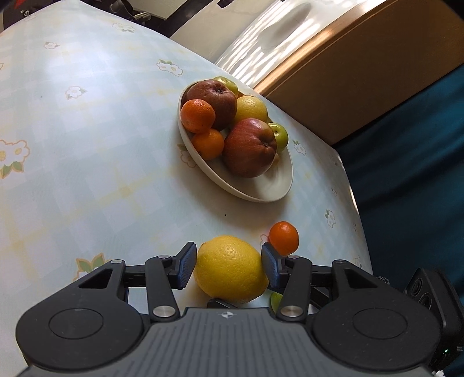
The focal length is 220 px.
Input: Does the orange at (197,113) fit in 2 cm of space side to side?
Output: No
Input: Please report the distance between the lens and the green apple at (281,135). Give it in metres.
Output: ~0.314 m
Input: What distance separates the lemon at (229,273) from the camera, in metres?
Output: ~0.138 m
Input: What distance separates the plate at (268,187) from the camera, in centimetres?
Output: ~30.0 cm
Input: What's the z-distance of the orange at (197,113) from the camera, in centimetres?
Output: ~19.6 cm
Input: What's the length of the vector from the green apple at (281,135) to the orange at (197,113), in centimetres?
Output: ~16.1 cm
